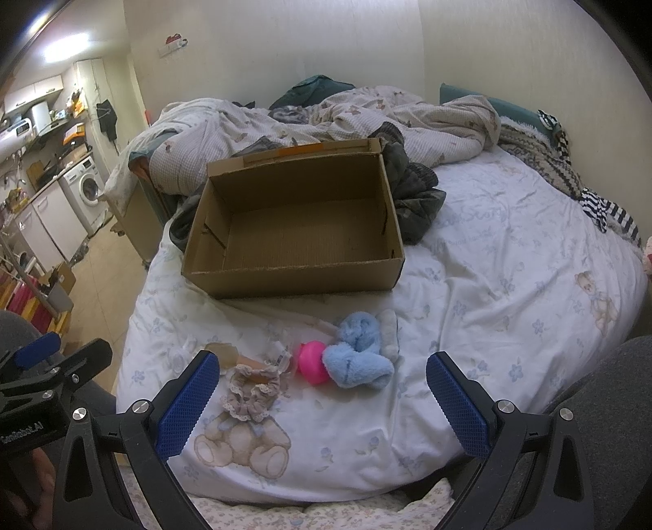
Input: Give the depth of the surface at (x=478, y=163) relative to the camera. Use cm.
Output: around 65 cm
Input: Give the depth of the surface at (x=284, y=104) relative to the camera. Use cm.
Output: around 122 cm
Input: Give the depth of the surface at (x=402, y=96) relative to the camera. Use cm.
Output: around 112 cm
